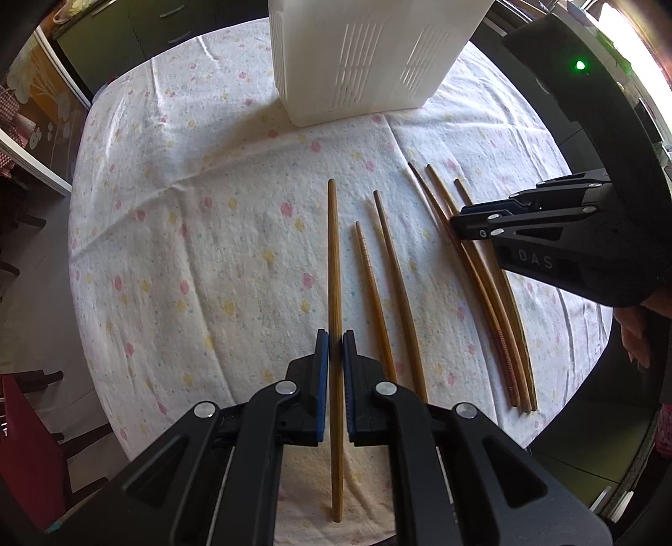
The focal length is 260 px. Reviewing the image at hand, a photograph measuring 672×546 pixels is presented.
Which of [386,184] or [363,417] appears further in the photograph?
[386,184]

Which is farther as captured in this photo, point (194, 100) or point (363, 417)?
point (194, 100)

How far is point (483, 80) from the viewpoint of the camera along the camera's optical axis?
0.231 metres

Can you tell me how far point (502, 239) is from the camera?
3.84 inches

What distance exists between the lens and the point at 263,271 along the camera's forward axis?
16.2 centimetres

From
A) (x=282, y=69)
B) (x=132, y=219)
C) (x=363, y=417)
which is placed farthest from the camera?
(x=132, y=219)

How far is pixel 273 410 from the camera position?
0.069 m

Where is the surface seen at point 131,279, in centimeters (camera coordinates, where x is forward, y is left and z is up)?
(14.9, 15.0, -0.4)

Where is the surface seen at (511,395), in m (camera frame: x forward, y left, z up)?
(0.169, -0.156, -0.106)

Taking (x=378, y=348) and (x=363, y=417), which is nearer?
(x=363, y=417)

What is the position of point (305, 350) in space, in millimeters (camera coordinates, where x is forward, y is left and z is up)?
(158, 18, -48)

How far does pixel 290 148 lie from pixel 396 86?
9.9cm

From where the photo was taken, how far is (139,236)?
0.155m

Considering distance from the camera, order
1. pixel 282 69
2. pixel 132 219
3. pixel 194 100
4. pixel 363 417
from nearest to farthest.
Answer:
pixel 363 417
pixel 282 69
pixel 132 219
pixel 194 100

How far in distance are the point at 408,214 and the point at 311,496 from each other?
223 mm

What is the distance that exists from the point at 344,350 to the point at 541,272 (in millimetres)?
90

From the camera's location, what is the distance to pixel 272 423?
0.064m

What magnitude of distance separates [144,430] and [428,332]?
229 millimetres

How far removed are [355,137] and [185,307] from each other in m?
0.179

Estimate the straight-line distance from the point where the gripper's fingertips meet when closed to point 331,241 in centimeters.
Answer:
5.8

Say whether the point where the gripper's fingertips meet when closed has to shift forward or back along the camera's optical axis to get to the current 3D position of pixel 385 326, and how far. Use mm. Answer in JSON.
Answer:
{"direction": "forward", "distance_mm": 33}

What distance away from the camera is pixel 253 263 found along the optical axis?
0.532 ft

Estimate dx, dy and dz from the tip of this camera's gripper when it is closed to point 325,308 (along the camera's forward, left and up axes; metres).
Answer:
(0.033, 0.005, 0.014)

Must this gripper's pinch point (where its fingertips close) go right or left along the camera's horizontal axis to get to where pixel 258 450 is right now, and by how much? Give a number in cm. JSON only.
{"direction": "left", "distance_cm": 1.9}

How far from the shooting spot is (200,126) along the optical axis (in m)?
0.174

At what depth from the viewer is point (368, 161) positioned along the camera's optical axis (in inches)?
7.26

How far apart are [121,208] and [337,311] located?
0.193 metres
